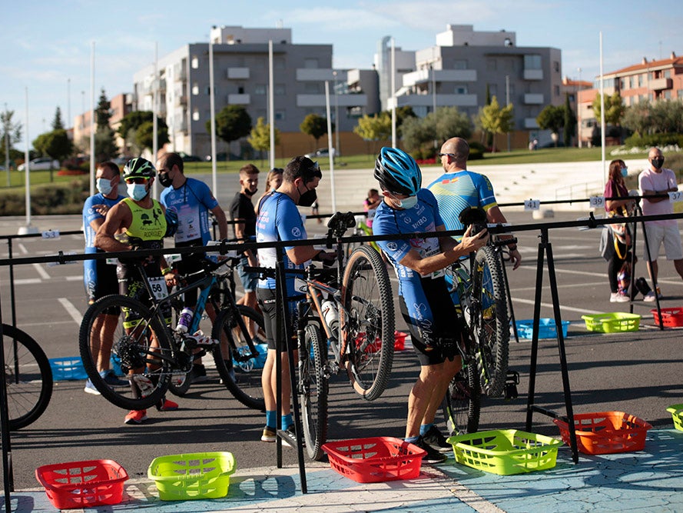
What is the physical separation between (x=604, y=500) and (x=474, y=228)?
1643 mm

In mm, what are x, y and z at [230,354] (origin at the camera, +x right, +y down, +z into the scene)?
(-901, 789, 7344)

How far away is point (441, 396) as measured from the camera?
5.81m

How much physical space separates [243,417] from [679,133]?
70528mm

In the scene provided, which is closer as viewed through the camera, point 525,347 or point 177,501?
point 177,501

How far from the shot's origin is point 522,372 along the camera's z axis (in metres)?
8.48

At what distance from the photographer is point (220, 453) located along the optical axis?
18.3ft

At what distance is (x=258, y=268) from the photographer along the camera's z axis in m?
6.09

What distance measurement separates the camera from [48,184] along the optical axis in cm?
7187

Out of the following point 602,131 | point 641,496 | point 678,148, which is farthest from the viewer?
point 678,148

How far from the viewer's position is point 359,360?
6.01 m

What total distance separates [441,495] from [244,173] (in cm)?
582

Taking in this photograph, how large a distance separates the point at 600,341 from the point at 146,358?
521cm

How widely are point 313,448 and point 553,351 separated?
14.4ft

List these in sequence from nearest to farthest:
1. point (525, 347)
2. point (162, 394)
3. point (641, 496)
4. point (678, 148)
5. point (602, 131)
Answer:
point (641, 496), point (162, 394), point (525, 347), point (602, 131), point (678, 148)

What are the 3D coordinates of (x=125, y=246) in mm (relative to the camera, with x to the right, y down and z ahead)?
(-1812, -84, 7608)

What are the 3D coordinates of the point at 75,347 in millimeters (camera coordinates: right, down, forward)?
(-3254, 1110, 11088)

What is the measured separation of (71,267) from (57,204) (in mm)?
45101

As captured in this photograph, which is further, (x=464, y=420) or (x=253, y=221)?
(x=253, y=221)

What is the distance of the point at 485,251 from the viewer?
235 inches

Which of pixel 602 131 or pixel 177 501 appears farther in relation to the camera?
pixel 602 131

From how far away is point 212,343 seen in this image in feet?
23.5

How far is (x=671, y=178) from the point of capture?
1347 cm
